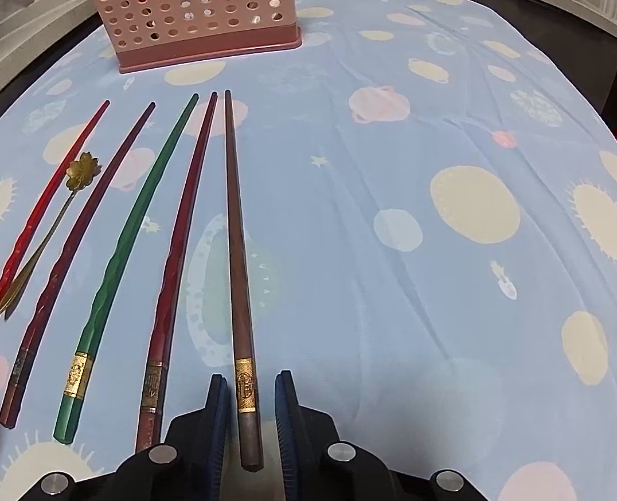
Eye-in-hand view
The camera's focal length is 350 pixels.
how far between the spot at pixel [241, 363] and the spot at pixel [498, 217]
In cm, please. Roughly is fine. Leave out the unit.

14

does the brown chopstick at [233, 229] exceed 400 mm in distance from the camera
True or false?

False

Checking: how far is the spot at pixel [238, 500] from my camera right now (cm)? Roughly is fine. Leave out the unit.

9

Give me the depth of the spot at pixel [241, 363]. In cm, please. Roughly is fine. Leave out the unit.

12

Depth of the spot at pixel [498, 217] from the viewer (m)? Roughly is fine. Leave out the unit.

0.17

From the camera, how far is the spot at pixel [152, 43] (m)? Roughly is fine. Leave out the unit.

0.27

